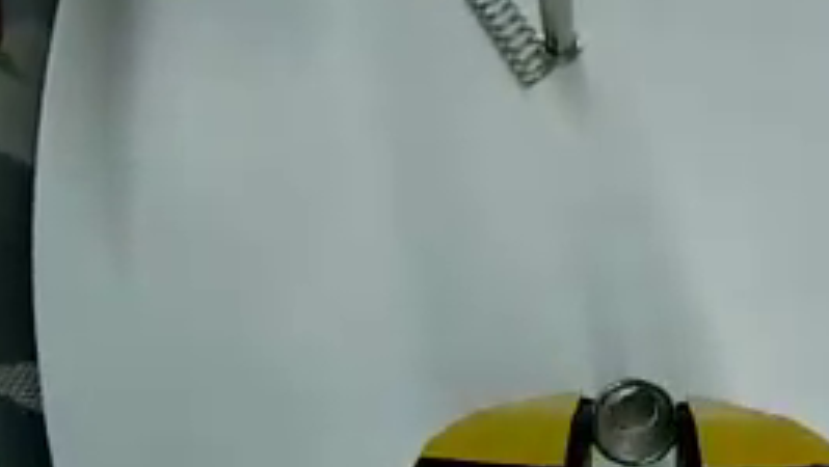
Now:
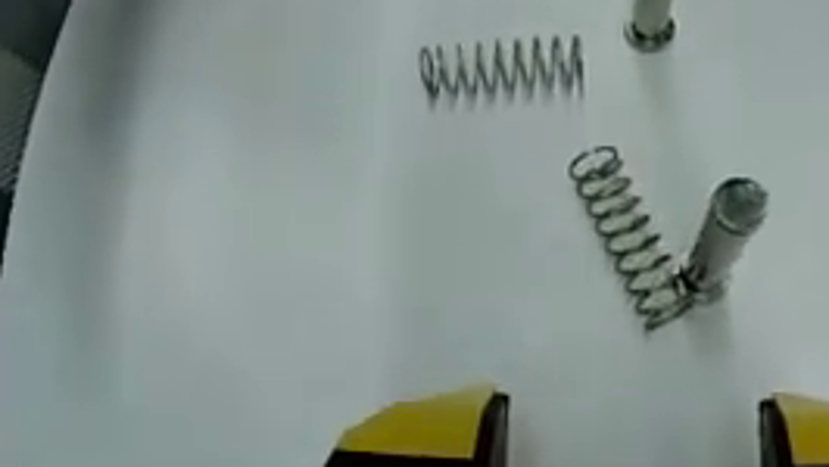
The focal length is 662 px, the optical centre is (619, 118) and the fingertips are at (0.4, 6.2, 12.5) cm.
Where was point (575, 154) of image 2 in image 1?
out of view
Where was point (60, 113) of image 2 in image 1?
[72, 46]
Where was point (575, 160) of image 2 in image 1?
out of view
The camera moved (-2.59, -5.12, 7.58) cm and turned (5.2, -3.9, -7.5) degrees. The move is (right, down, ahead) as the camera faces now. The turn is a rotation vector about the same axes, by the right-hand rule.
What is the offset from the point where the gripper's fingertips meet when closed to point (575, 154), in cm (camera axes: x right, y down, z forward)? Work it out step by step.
Same point in image 1: out of view, so can't triangulate
Depth ~ 20.1 cm
Right of the camera = (x - centre x) * depth / focal length = (575 - 619) * 20.1 / 662 = -1.3 cm
Down from the camera = (y - centre y) * depth / focal length = (154 - 118) * 20.1 / 662 = 1.1 cm
Offset = (right, down, depth) - fingertips = (-1.3, 1.1, 20.1) - (0.4, 6.2, 12.5) = (-1.7, -5.1, 7.6) cm
Is that point where the fingertips would close? no
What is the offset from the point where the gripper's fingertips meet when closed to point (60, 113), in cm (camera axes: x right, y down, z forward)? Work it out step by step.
Same point in image 1: (72, 46)
Lens distortion: too large to triangulate
Depth ~ 19.9 cm
Right of the camera ~ -22.9 cm
Down from the camera ~ -0.2 cm
Offset = (right, down, depth) - fingertips = (-22.9, -0.2, 19.9) - (0.4, 6.2, 12.5) = (-23.3, -6.4, 7.4) cm
Is that point where the fingertips would close? no
